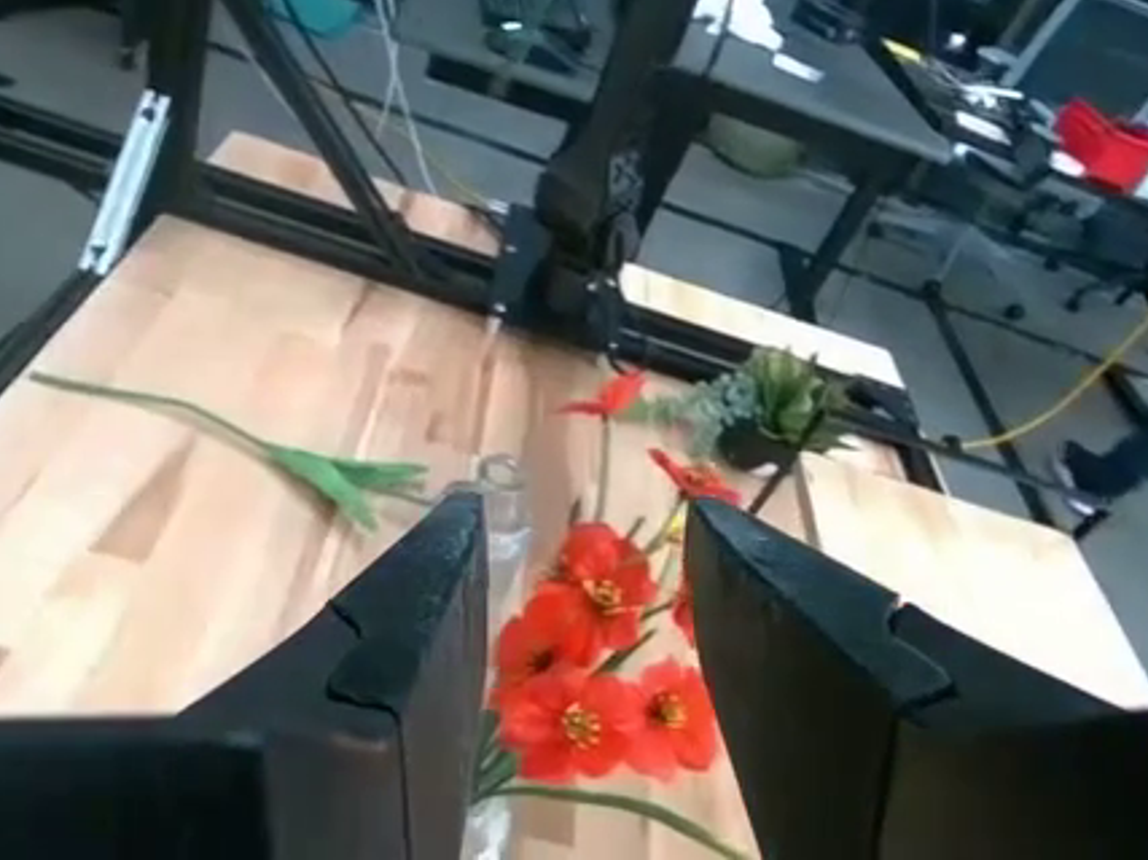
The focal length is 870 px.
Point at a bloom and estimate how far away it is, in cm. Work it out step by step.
Pixel: (568, 713)
Opposite edges: (569, 675), (569, 778)
Apparent size = 778 - 675 = 103 px
Actual size ~ 2.9 cm
Distance = focal length * actual size / apparent size = 870 * 2.9 / 103 = 24.5 cm
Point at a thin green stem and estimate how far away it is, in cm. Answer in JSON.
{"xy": [641, 804], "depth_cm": 48.6}
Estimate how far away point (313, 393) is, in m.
0.65
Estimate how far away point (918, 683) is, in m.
0.06
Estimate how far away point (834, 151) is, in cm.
119.2
